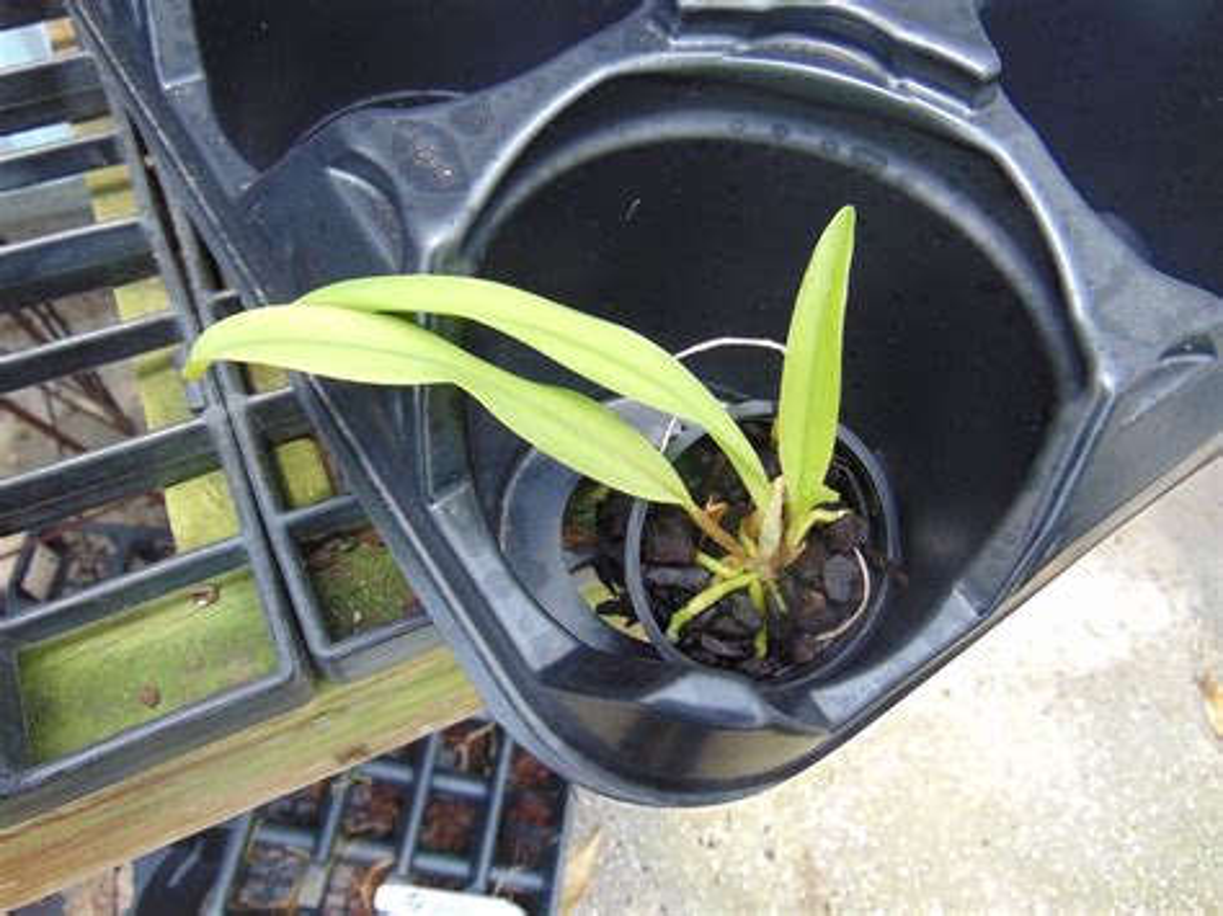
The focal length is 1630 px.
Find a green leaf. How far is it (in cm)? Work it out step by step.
Position in the image: (452, 365)
Edge pixels: (230, 318), (690, 499)
Size in pixels = √((690 − 230)² + (499 − 318)²) = 494 px
Real size ≈ 9.3 cm
Distance = focal length × real size / size in pixels = 1630 × 9.3 / 494 = 30.7 cm
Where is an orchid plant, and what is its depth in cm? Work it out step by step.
Position in the image: (581, 419)
Edge pixels: (220, 321), (829, 455)
Size in pixels = √((829 − 220)² + (455 − 321)²) = 624 px
Real size ≈ 12.0 cm
Distance = focal length × real size / size in pixels = 1630 × 12.0 / 624 = 31.3 cm
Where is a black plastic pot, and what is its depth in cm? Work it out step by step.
Position in the image: (855, 496)
Edge pixels: (636, 610), (896, 519)
Size in pixels = √((896 − 636)² + (610 − 519)²) = 275 px
Real size ≈ 6.6 cm
Distance = focal length × real size / size in pixels = 1630 × 6.6 / 275 = 39.1 cm
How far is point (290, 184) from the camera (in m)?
0.35
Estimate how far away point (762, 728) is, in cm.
30.7
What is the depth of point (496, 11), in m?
0.45
